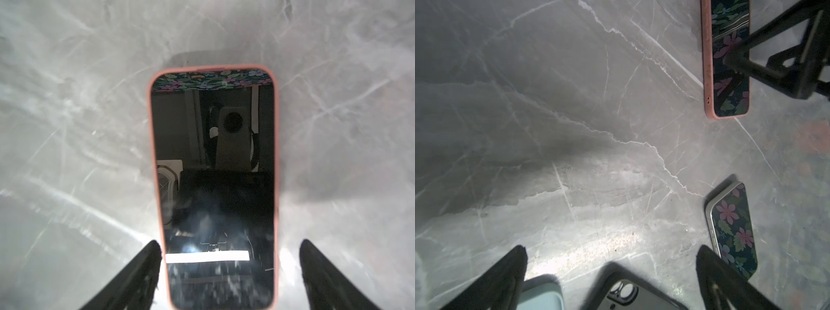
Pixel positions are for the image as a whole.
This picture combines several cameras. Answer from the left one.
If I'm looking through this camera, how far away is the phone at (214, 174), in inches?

Measured from the camera, the phone at (214, 174) is 4.4 inches away.

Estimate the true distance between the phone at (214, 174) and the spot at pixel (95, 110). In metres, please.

The spot at pixel (95, 110) lies at a distance from the phone at (214, 174) of about 0.086 metres.

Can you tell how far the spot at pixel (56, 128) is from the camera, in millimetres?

The estimated depth of the spot at pixel (56, 128) from the camera is 125 millimetres.

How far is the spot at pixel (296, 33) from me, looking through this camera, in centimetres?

Looking through the camera, the spot at pixel (296, 33) is about 9.6 centimetres away.

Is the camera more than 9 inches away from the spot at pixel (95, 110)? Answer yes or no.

No.

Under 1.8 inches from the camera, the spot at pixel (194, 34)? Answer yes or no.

No.

